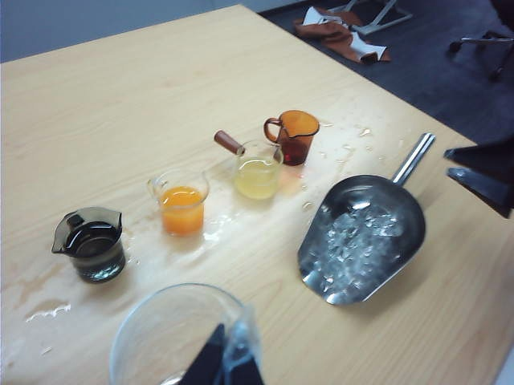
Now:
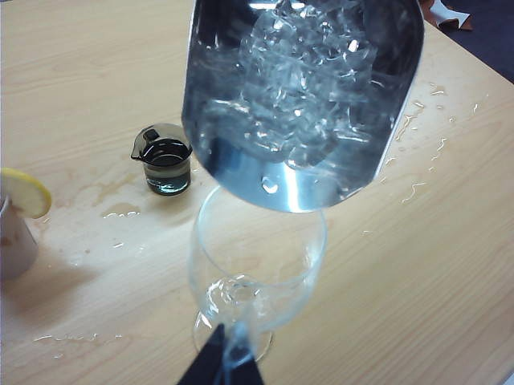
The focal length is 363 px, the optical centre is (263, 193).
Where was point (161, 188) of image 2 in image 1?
[92, 276]
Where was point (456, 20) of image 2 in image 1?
[375, 53]
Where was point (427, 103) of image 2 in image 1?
[356, 146]
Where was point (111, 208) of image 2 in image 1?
[36, 307]
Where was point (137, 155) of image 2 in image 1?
[60, 248]
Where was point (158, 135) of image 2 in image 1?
[83, 220]
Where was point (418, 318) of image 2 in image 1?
[378, 372]
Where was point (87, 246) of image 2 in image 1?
[12, 358]
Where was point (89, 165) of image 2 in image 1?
[8, 261]
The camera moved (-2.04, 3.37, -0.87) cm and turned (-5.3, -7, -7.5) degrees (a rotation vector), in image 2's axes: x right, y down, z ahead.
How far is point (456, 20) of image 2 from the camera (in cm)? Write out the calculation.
Same point in image 1: (375, 53)
Lens distortion: small
Corrected for the turn = (375, 53) rotated by (5.3, 7, 7.5) degrees = (453, 25)
Parallax in y = 25 − 20 = 5 px, too small to triangulate
Depth by eye ≈ 205.2 cm
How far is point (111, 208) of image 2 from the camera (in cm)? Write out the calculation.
Same point in image 1: (36, 307)
Lens distortion: small
Corrected for the turn = (36, 307) rotated by (5.3, 7, 7.5) degrees = (88, 240)
Parallax in y = 240 − 208 = 32 px
Pixels from centre = 240 − 193 = 47 px
Depth = (focal length × move down − pixels from centre × move ahead) ÷ parallax = (363 × 3.37 − 47 × (-0.87)) ÷ 32 = (1223.31 − (-40.89)) ÷ 32 = 1264.2 ÷ 32 = 39.5 cm
